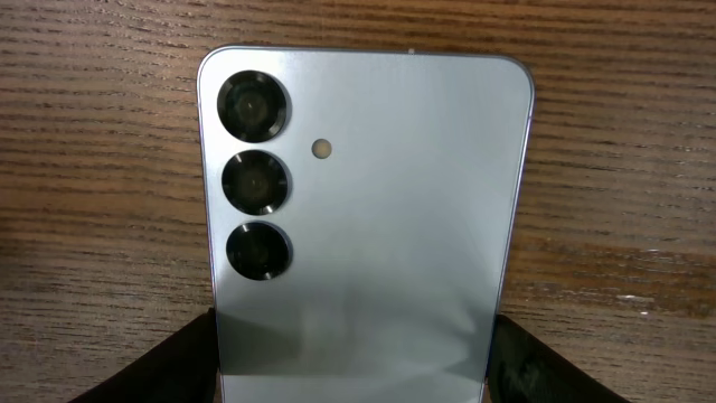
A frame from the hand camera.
Please report the distance between the lens and the phone at (369,202).
[a] 5.0 centimeters
[b] 3.1 centimeters
[c] 8.1 centimeters
c
Between the phone at (369,202) and point (56,99), what's the distance?
[a] 1.6 centimeters
[b] 7.8 centimeters
[c] 0.8 centimeters
[d] 3.6 centimeters
b
What distance separates point (404,251) from the camera?
[a] 2.4 centimeters
[b] 15.8 centimeters
[c] 4.5 centimeters
[d] 8.4 centimeters
d
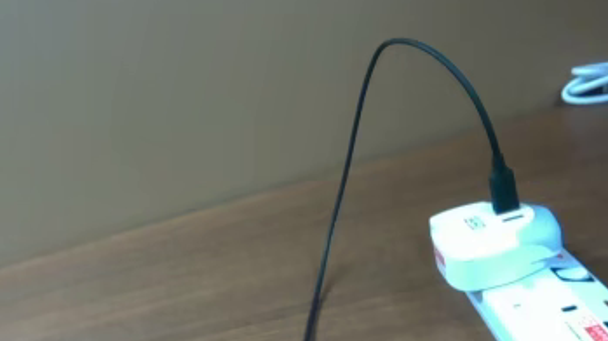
Please report the distance between the lens and point (290,80).
[a] 220.6 centimeters
[b] 92.5 centimeters
[c] 142.9 centimeters
[d] 59.9 centimeters
d
Between point (558,98) and the socket at (572,334), what's the distance?
[a] 61.3 centimeters
[b] 39.2 centimeters
b
What distance separates the socket at (572,334) from the camera?
[a] 30.9 centimeters
[b] 17.0 centimeters
a
